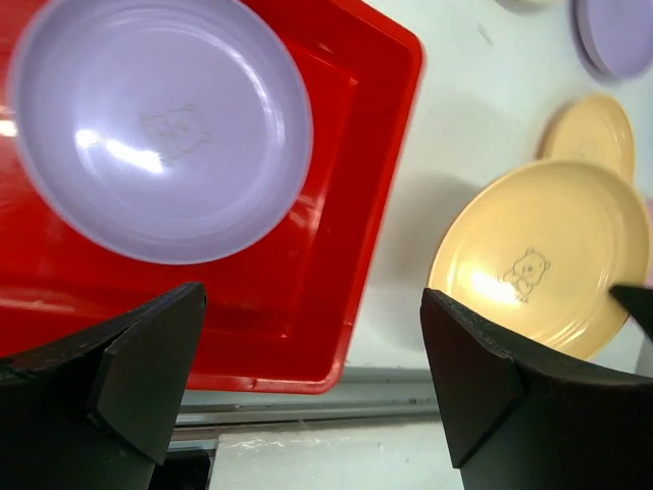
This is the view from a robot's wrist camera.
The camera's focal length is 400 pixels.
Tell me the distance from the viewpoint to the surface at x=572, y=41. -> about 51.0 centimeters
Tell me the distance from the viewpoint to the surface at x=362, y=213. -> about 32.1 centimeters
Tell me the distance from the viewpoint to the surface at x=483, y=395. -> about 8.9 centimeters
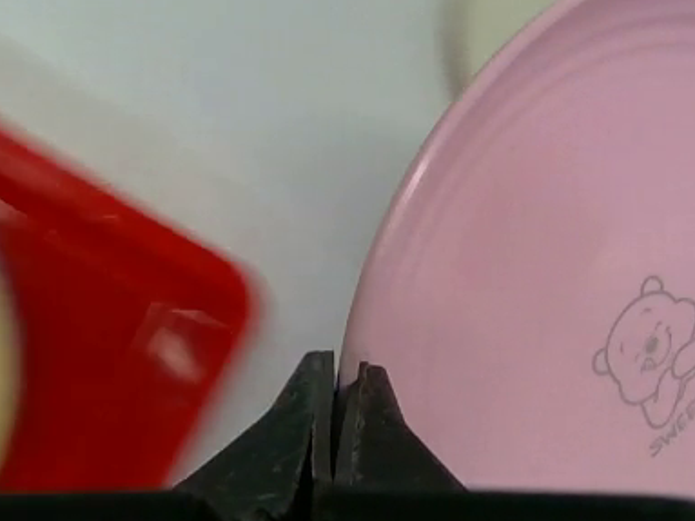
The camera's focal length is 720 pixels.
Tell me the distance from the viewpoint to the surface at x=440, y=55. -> about 41.8 centimeters
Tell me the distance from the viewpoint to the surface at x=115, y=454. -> about 30.2 centimeters
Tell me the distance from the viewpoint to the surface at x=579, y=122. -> about 15.7 centimeters
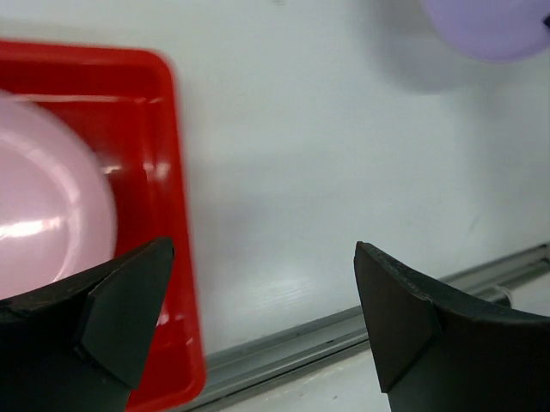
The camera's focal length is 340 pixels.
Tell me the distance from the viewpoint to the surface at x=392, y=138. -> about 46.0 centimeters
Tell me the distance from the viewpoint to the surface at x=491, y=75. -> about 54.0 centimeters
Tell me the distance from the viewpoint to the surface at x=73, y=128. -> about 29.8 centimeters
